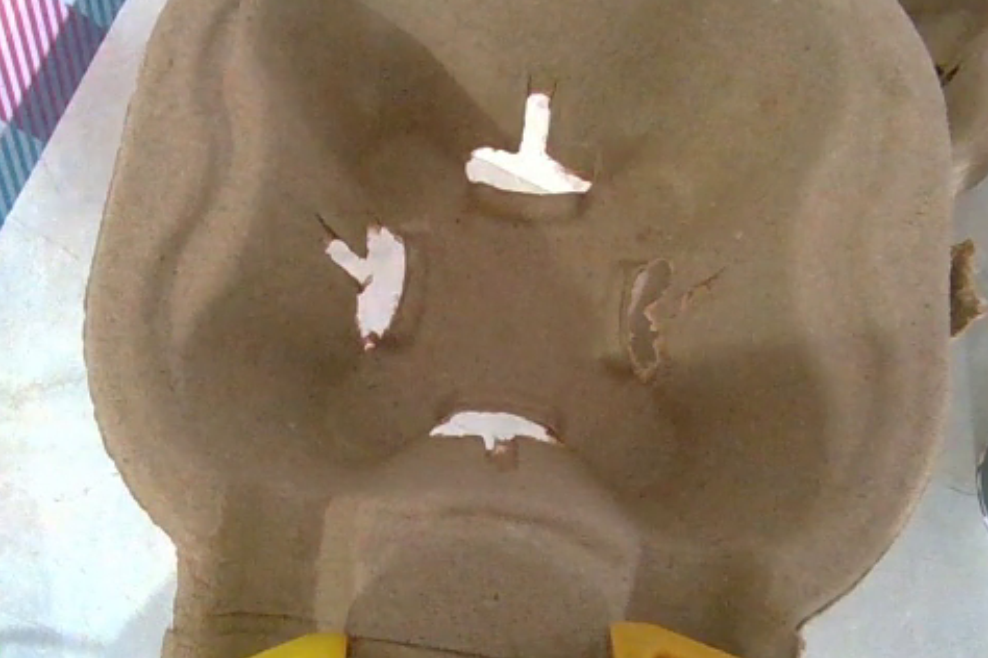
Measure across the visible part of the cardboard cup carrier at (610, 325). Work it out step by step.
Actual size: about 10.3 cm
Edges: (113, 178), (942, 423)
Apparent size = sqrt((942 - 113)^2 + (423 - 178)^2) = 864 px
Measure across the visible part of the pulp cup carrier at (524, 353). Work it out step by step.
Actual size: about 10.1 cm
Edges: (91, 268), (936, 434)
Apparent size = sqrt((936 - 91)^2 + (434 - 268)^2) = 861 px
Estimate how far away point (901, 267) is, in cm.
9.8
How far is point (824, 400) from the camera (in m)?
0.099
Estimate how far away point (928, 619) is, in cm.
29.0
